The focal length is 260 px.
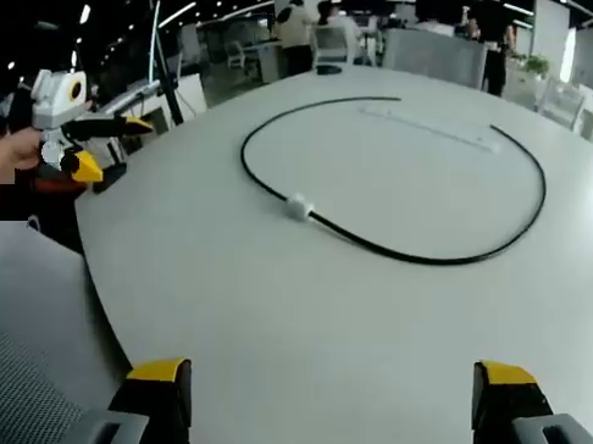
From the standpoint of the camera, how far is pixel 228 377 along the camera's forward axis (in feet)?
0.55

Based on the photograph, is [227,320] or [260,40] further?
[260,40]

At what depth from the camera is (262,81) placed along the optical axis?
3978mm

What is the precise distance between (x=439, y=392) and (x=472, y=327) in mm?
64

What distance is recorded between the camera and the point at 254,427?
0.14 m

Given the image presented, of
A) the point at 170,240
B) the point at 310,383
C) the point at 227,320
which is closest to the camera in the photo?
the point at 310,383

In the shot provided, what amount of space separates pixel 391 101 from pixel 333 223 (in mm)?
481

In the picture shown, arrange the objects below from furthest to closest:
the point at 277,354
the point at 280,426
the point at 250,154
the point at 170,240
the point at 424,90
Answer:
1. the point at 424,90
2. the point at 250,154
3. the point at 170,240
4. the point at 277,354
5. the point at 280,426

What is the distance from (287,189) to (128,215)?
0.870 ft

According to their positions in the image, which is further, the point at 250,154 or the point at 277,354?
the point at 250,154

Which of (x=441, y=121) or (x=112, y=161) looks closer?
(x=441, y=121)

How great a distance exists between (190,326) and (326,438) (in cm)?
14.8

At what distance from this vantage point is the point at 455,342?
6.24 inches

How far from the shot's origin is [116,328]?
210mm

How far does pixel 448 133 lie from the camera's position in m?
0.42

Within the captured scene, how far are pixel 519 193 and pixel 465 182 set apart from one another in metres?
0.09

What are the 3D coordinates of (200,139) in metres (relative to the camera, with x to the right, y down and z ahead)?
(-0.214, -0.183, 0.527)

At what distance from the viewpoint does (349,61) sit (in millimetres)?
2356

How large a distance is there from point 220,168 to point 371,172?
0.24m

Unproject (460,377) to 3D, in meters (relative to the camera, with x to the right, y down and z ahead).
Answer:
(0.120, 0.115, 0.137)

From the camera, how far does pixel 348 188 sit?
0.32m

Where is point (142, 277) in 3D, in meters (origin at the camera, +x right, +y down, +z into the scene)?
(-0.181, 0.060, 0.257)

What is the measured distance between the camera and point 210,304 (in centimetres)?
22.1
